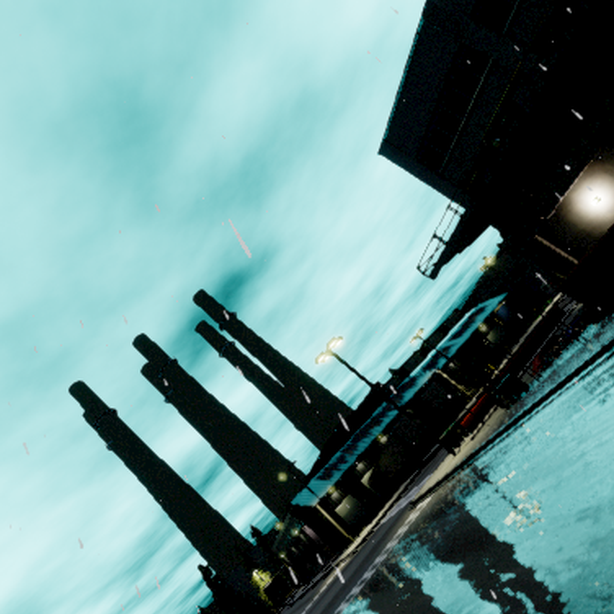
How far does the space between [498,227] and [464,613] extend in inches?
959

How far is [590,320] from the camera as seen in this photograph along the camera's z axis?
76.7ft

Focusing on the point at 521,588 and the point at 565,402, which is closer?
the point at 521,588

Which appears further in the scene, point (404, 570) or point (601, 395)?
point (404, 570)

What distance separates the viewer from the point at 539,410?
19942 millimetres

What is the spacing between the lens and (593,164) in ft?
84.6

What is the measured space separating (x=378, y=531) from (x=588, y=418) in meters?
32.7

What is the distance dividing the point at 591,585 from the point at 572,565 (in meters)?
0.96

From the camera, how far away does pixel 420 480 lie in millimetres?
43377

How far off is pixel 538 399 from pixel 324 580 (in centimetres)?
4329

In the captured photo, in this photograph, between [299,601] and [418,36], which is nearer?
[418,36]

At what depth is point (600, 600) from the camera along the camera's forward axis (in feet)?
21.3

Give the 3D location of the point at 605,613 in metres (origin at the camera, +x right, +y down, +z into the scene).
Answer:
(3.48, 3.61, 6.17)

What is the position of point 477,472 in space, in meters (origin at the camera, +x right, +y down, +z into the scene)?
(6.95, 6.88, 21.60)

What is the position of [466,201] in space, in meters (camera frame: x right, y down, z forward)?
(9.05, -5.91, 31.27)

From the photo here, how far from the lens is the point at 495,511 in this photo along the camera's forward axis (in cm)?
1418

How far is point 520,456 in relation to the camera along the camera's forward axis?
665 inches

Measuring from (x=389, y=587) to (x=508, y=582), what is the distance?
11138 millimetres

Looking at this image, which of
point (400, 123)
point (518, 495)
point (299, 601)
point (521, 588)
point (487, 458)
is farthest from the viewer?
point (299, 601)

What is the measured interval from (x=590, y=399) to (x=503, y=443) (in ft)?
24.5

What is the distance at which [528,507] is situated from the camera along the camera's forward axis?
11984 mm

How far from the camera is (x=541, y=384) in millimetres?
22757

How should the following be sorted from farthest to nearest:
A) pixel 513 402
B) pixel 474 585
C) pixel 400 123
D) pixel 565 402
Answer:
pixel 400 123 > pixel 513 402 > pixel 565 402 > pixel 474 585
